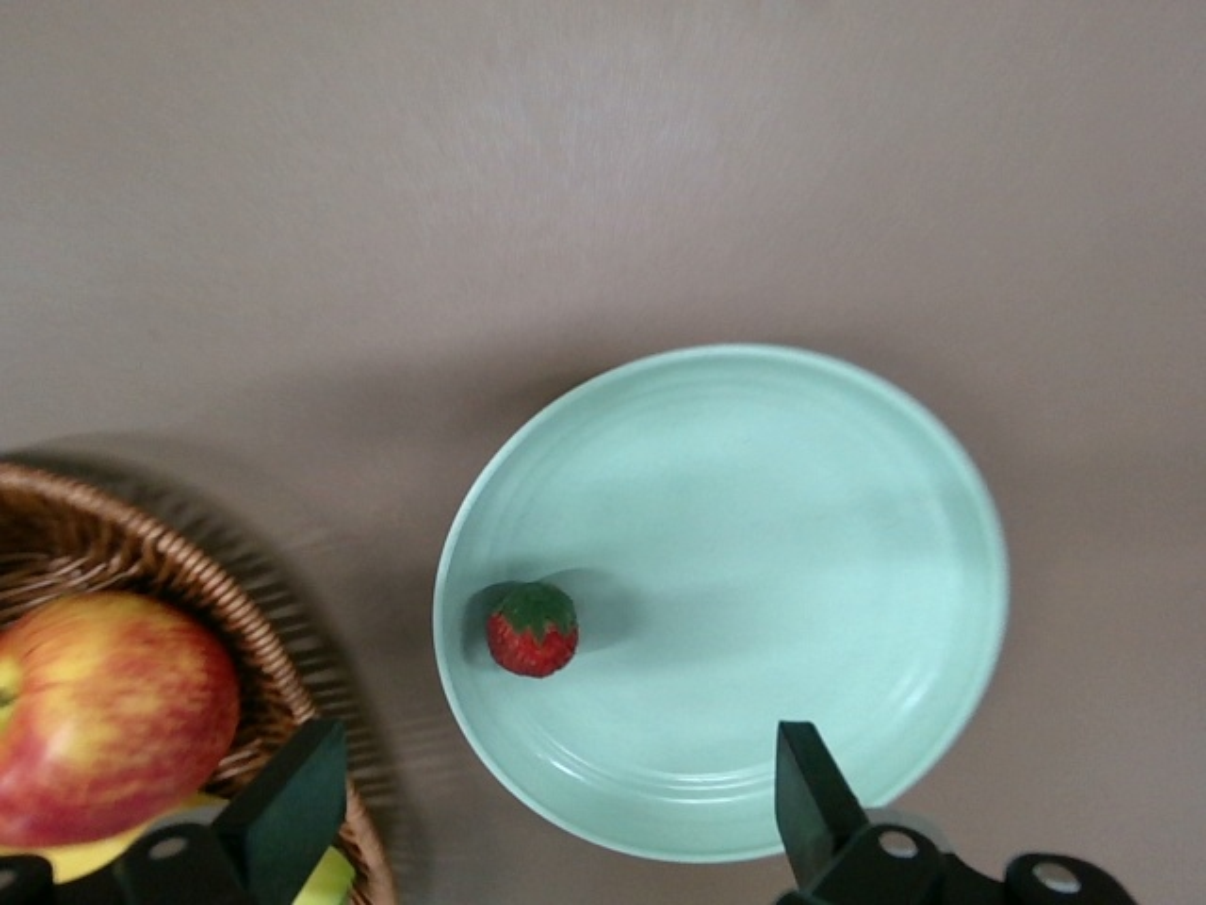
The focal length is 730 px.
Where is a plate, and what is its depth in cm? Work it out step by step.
Pixel: (752, 549)
Edge pixels: (457, 718), (983, 482)
Size in the image = √((983 - 457)² + (718 - 482)²) = 577 px
True size ≈ 19.7 cm
Distance from the camera = focal length × true size / size in the image = 730 × 19.7 / 577 = 24.9 cm
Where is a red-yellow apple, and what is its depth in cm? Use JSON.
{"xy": [106, 717], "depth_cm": 20.3}
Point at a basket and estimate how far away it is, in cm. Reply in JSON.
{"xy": [259, 647], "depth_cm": 23.8}
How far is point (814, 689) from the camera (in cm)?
28.4
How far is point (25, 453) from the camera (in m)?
0.253
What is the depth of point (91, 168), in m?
0.230
